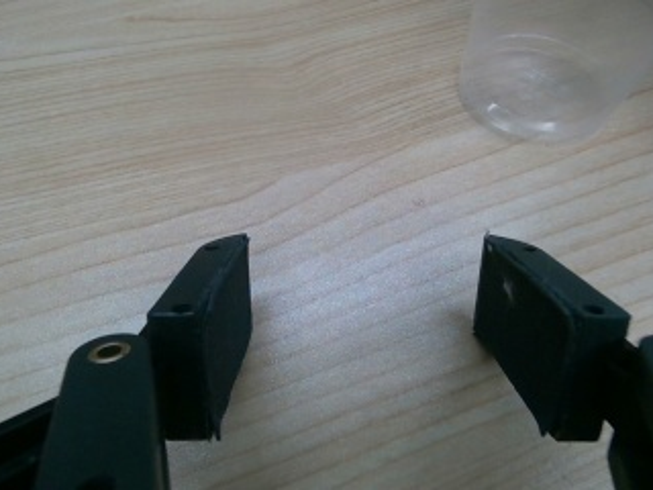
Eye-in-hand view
> Guess how far the spot at [15, 254] is from the lens. In centimeters, please. Just the number.
11.8
> what is distance of the spot at [343, 450] to the camera
In centimeters, please. Just the number.
9.5
> Tell me the distance between the camera and the spot at [419, 352]. In centimeters, please. Just the number.
10.6
> Find how much deeper the spot at [43, 94] is than the spot at [145, 364] in this image. In centimeters, please. Just the number.
8.8
> The spot at [403, 350] is less than 5.9 cm from camera, true? True or false?
False
> What's the depth of the spot at [533, 21] in this frame, in centimeters? Just the number.
11.1
